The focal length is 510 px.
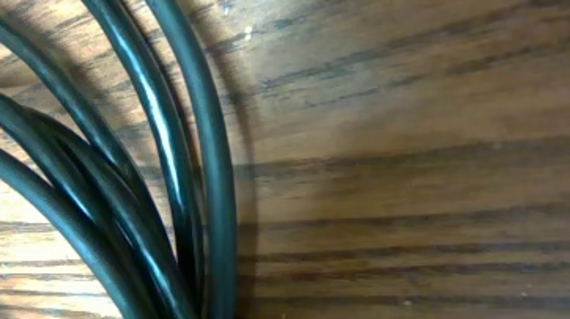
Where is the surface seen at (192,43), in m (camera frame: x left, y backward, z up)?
(0.014, -0.077, 0.018)

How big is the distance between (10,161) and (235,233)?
0.136 feet

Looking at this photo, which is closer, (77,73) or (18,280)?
(77,73)

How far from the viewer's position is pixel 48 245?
10.9cm

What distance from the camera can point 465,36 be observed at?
6.7cm

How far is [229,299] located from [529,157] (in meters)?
0.048

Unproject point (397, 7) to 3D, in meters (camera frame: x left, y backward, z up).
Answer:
(-0.014, -0.068, 0.019)

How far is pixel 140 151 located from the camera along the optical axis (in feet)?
0.297

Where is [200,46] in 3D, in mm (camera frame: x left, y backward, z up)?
(13, -79, 18)

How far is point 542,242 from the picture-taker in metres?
0.072

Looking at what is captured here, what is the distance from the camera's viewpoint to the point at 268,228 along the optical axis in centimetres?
8.6

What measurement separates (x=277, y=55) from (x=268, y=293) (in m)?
0.041

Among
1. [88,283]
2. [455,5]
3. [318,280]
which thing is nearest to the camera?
[455,5]

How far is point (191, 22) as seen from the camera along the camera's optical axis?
0.258 feet

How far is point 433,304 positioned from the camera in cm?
8.0

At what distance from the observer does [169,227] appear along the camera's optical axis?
9.1 cm

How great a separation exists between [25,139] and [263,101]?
4.2 centimetres

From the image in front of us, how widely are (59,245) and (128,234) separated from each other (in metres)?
0.036

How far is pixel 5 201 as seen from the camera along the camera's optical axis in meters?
0.110

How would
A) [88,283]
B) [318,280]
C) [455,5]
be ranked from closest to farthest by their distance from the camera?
[455,5]
[318,280]
[88,283]

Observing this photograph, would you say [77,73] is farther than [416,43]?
Yes

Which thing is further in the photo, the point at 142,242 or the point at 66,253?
the point at 66,253

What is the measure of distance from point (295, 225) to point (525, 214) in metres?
0.032
